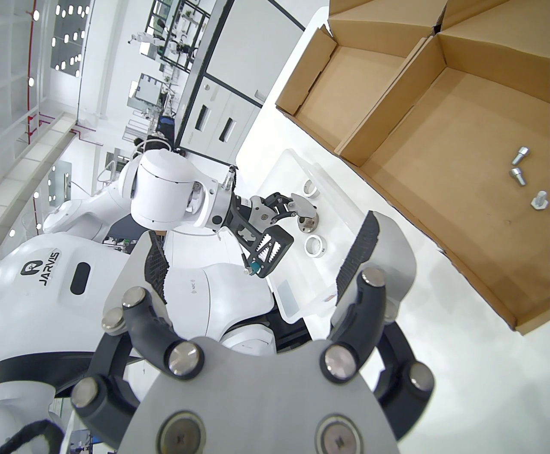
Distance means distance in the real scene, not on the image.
- Find the distance between pixel (460, 115) and pixel (436, 329). Tell me briefly.
- Looks like 29.8 centimeters.
- From where the camera sits, does pixel (436, 329) lie nearer than pixel (84, 239)?
- yes
- Depth-wise, pixel (131, 77) or pixel (443, 82): which comes first? Answer in a sentence.
- Pixel (443, 82) is nearer.
- Distance of pixel (175, 308) from the lens? Tell me briefly.
- Depth: 45.4 centimeters.
- What's the camera's distance to pixel (460, 115)? Answer in a sentence.
- It's roughly 26.7 centimeters from the lens.
- How far back from the lens is pixel (267, 76)? Answer in a sentence.
- It's about 93.1 centimeters away.
